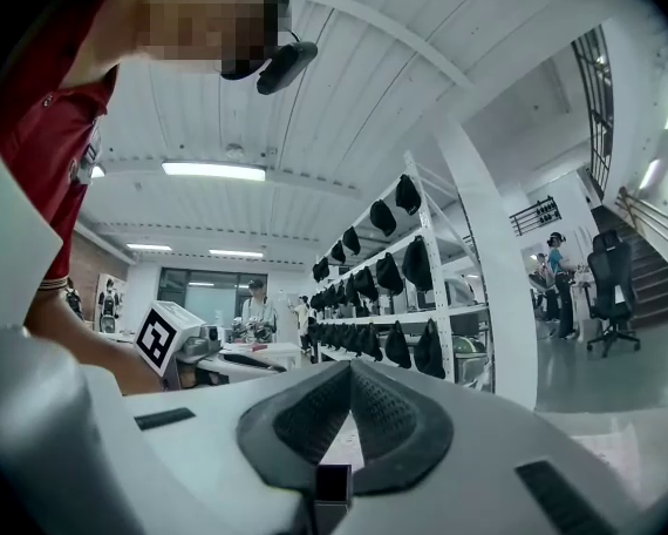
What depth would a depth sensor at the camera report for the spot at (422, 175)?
approx. 3.3 ft
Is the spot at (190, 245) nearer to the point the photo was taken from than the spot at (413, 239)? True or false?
false
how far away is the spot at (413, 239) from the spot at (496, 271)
approx. 1.9 ft
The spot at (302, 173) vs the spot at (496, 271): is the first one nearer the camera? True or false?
false
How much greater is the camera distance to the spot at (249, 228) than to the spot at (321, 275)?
approx. 4.2 ft
